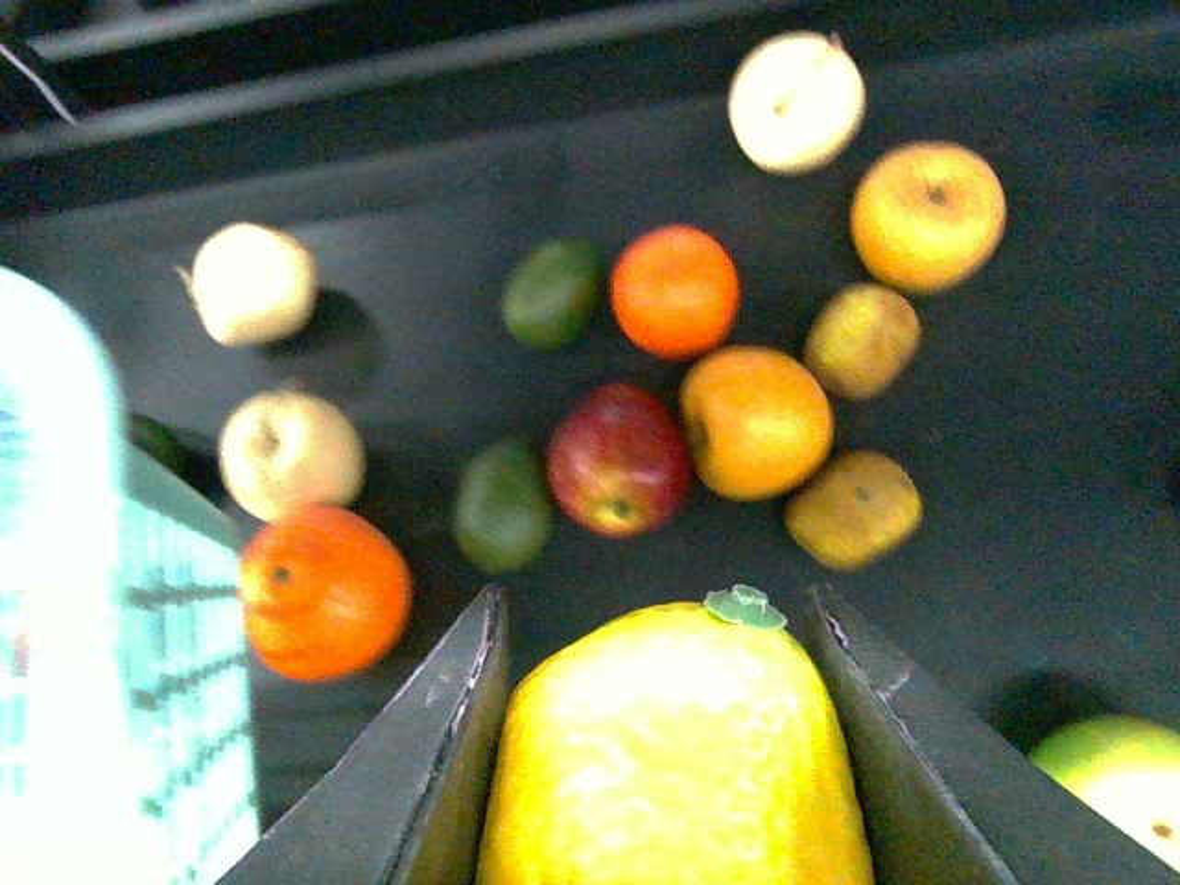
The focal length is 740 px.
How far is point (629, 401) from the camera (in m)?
0.443
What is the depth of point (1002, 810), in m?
0.062
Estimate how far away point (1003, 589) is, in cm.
42.4
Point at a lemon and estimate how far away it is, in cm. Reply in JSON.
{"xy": [673, 755], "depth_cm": 7.3}
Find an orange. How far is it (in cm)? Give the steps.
Pixel: (325, 585)
Edges: (325, 506), (325, 679)
Apparent size = 679 - 506 = 173 px
Actual size ~ 9.9 cm
Depth = focal length * actual size / apparent size = 740 * 9.9 / 173 = 42.3 cm
